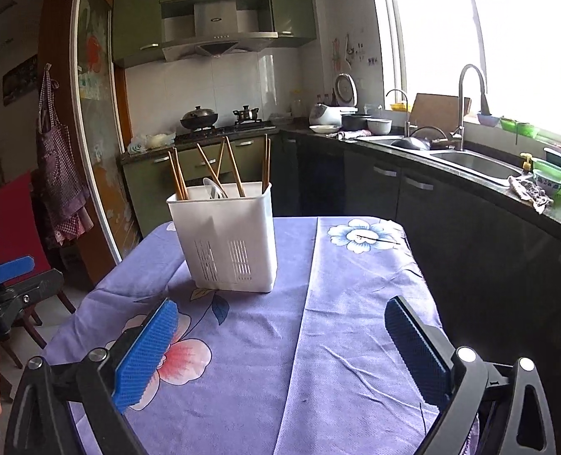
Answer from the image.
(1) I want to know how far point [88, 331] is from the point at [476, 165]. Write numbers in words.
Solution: one hundred thirty-eight centimetres
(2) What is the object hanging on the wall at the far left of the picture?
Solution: A checked apron
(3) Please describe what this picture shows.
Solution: The picture shows a kitchen in which a white container holding chopsticks stands on a cloth-covered table, with a gripper's blue-padded jaws in the foreground and a stove, counter and sink behind.
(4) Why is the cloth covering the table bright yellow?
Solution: The cloth covering the table is not yellow; it is purple with a floral pattern.
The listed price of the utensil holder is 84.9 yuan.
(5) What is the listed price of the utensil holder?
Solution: 84.9 yuan
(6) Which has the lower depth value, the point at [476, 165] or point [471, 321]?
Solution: point [471, 321]
